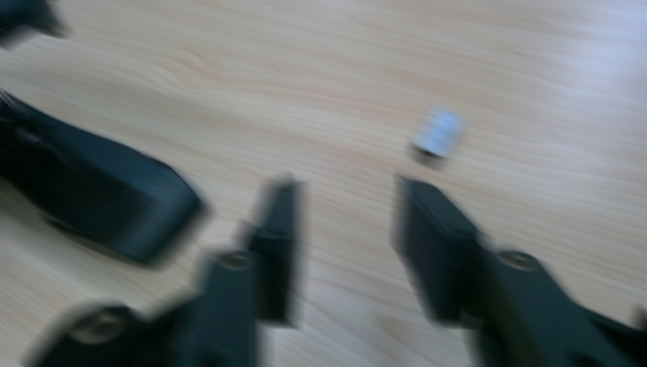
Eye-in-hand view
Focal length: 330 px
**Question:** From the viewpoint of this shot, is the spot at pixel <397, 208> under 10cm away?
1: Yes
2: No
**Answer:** 2: No

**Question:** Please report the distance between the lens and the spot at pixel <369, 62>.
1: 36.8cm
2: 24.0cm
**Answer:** 2: 24.0cm

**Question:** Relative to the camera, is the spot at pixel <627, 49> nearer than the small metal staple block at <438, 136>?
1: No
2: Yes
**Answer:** 1: No

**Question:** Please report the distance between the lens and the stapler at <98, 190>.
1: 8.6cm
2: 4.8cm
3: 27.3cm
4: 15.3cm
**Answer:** 4: 15.3cm

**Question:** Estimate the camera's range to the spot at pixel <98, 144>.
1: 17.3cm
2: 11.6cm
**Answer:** 1: 17.3cm

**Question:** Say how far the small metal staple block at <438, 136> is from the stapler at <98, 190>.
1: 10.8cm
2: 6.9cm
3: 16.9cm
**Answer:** 3: 16.9cm

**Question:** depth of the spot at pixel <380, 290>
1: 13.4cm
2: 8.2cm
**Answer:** 1: 13.4cm

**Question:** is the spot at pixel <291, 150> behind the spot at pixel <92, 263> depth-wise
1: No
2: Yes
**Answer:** 2: Yes

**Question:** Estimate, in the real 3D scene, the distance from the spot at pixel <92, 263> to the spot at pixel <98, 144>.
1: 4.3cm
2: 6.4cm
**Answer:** 2: 6.4cm

